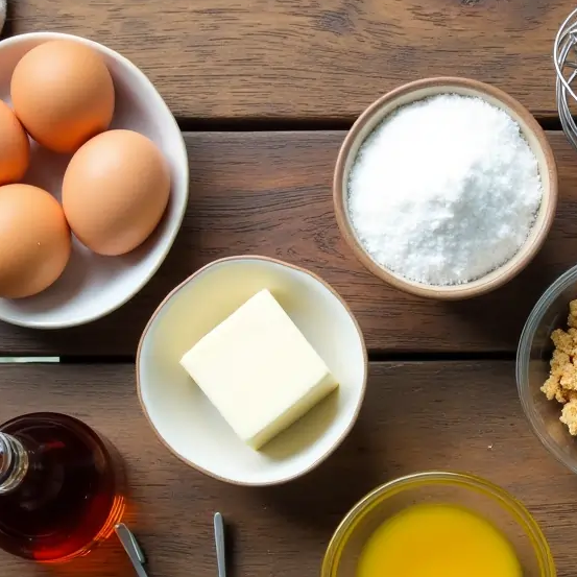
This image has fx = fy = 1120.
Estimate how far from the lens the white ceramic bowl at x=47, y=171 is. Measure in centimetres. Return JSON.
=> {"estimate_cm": 52.4}
